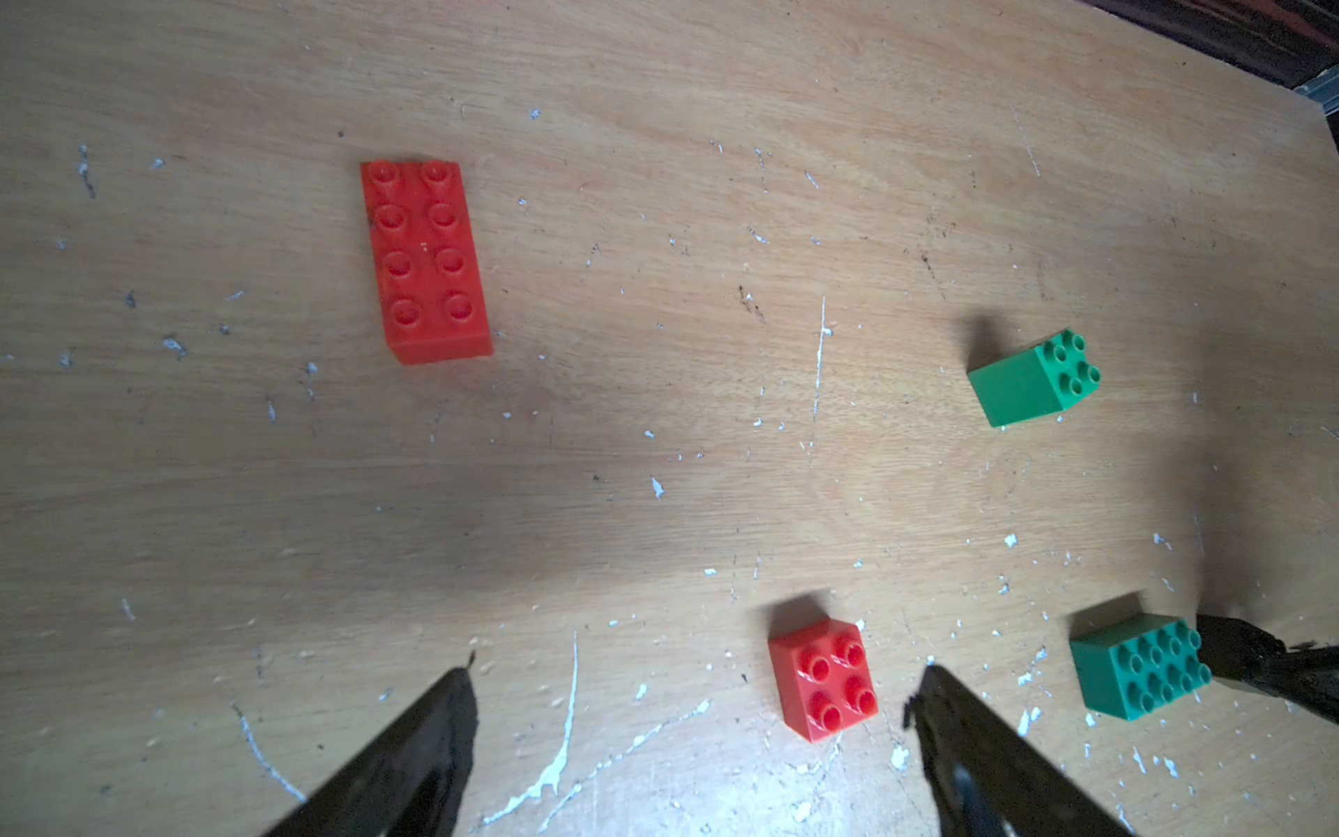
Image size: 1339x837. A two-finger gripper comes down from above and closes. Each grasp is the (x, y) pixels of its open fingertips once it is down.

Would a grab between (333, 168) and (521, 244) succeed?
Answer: Yes

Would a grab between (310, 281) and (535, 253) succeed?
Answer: Yes

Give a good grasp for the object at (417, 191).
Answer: [[348, 278], [508, 266]]

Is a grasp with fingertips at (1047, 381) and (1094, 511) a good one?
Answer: No

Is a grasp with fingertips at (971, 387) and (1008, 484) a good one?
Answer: No

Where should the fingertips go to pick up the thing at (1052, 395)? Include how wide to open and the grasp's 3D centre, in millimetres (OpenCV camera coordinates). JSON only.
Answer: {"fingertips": [[977, 321], [1052, 446]], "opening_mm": 76, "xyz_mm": [179, -21, 255]}

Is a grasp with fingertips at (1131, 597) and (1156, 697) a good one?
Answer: Yes

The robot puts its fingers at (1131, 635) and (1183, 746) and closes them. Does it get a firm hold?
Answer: No

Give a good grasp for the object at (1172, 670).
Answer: [[1084, 606], [1122, 730]]

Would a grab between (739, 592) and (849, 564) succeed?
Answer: No

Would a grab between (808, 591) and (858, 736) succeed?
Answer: Yes

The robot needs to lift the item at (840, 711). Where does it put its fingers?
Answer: [[787, 798], [833, 561]]

